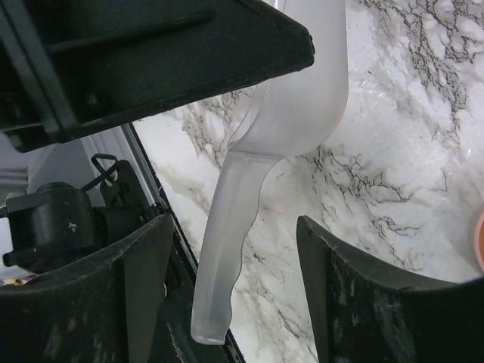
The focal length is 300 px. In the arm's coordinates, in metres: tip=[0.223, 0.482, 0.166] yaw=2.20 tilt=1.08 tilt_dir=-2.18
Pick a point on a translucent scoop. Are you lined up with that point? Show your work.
Translucent scoop: at (296, 110)
Where the gripper would land if lowered straight down: (232, 222)
Error right in the picture ≈ 0.040 m
Error up in the picture ≈ 0.046 m
Picture right, in the arm's axes = (cos(yaw), sin(yaw)) = (cos(2.20), sin(2.20)) = (-0.589, 0.808)
Picture up, in the arm's axes = (-sin(yaw), cos(yaw)) = (-0.808, -0.589)
Move = error right × picture right + error up × picture up = 0.040 × (-0.589, 0.808) + 0.046 × (-0.808, -0.589) = (-0.061, 0.005) m
New position = tip + move = (0.223, 0.482) + (-0.061, 0.005) = (0.162, 0.487) m
Length of the move = √((-0.061)² + 0.005²) = 0.061 m
Lined up (within 0.02 m)? 0.061 ≥ 0.02, so no
